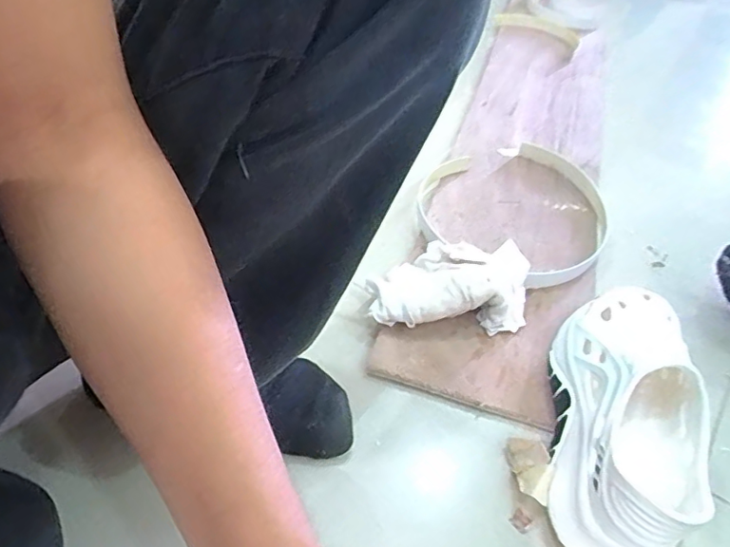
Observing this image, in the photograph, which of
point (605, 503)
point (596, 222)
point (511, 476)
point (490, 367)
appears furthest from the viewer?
point (596, 222)

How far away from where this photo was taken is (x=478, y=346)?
550 mm

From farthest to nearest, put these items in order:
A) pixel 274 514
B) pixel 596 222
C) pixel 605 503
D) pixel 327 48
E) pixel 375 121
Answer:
1. pixel 596 222
2. pixel 605 503
3. pixel 375 121
4. pixel 327 48
5. pixel 274 514

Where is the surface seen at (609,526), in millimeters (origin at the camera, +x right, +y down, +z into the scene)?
(171, 177, 386)

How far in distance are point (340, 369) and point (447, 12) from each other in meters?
0.362

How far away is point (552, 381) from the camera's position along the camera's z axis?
0.504m

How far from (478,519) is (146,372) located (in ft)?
1.088

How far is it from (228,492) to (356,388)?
1.061ft

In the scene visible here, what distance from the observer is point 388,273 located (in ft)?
1.944

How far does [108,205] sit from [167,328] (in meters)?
0.051

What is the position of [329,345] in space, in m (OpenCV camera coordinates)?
(-0.035, 0.071, 0.545)

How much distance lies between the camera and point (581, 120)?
2.815ft

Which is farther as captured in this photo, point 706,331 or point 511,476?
point 706,331

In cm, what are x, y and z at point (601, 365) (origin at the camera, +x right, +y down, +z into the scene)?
(19.8, 7.7, 46.4)

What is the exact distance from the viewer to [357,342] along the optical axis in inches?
21.94

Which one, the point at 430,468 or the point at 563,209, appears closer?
the point at 430,468

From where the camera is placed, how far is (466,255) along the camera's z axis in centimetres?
58.0

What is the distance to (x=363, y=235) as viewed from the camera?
31.1 cm

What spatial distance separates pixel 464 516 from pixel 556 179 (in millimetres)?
485

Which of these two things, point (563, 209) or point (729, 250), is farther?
point (563, 209)

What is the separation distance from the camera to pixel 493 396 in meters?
0.500

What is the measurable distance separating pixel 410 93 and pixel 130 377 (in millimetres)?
167

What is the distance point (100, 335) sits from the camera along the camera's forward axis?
202mm
